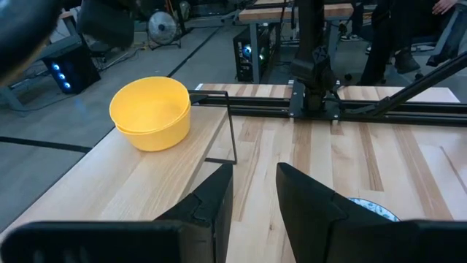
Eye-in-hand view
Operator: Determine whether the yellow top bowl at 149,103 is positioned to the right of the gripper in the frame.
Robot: no
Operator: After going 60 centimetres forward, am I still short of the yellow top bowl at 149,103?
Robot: no
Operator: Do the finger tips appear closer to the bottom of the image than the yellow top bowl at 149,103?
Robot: yes
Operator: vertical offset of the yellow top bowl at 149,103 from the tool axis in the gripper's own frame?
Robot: 3.0 centimetres down
